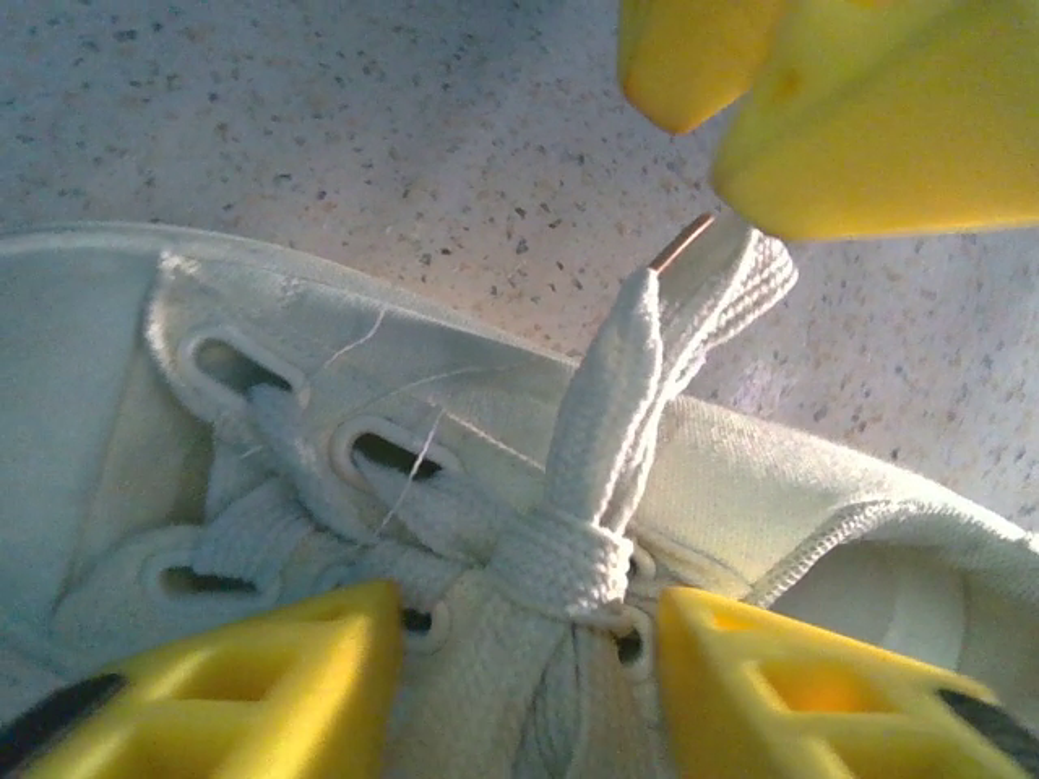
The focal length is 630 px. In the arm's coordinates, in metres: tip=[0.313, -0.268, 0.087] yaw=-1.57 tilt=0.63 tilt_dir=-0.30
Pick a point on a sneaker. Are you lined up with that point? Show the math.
Sneaker: pixel (247, 429)
Going straight down, the gripper lands at: (528, 620)
Gap right in the image ≈ -0.044 m
Gap up in the image ≈ 0.028 m
Image right, in the arm's axes = (cos(yaw), sin(yaw)) = (cos(-1.57), sin(-1.57)) = (0.001, -1.000)
Image up, in the arm's axes = (-sin(yaw), cos(yaw)) = (1.000, 0.001)
Move = gap right × image right + gap up × image up = -0.044 × (0.001, -1.000) + 0.028 × (1.000, 0.001) = (0.028, 0.044) m
New position = tip + move = (0.313, -0.268) + (0.028, 0.044) = (0.341, -0.224) m
Length of the move = √(0.028² + 0.044²) = 0.052 m
Lined up (within 0.02 m)? 0.052 ≥ 0.02, so no
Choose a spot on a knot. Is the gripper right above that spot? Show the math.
Knot: pixel (560, 567)
Going straight down, the gripper lands at: (528, 620)
Gap right in the image ≈ 0.001 m
Gap up in the image ≈ 0.010 m
Image right, in the arm's axes = (cos(yaw), sin(yaw)) = (cos(-1.57), sin(-1.57)) = (0.001, -1.000)
Image up, in the arm's axes = (-sin(yaw), cos(yaw)) = (1.000, 0.001)
Move = gap right × image right + gap up × image up = 0.001 × (0.001, -1.000) + 0.010 × (1.000, 0.001) = (0.010, -0.001) m
New position = tip + move = (0.313, -0.268) + (0.010, -0.001) = (0.323, -0.269) m
Length of the move = √(0.010² + (-0.001)²) = 0.010 m
Lined up (within 0.02 m)? 0.010 < 0.02, so yes
